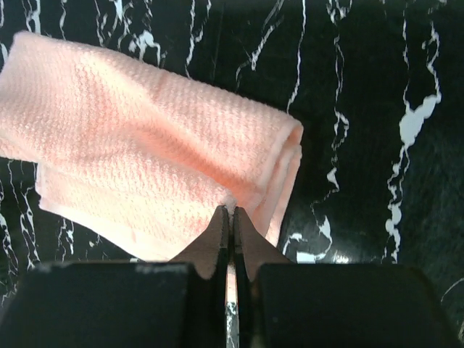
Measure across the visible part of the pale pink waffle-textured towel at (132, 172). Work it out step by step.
Real size ≈ 13.3 cm
Endpoints: (109, 239), (169, 72)
Apparent size = √((169 - 109)² + (239 - 72)²) = 177 px
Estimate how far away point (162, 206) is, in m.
0.168
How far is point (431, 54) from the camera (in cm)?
14.4
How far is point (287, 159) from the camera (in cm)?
16.3
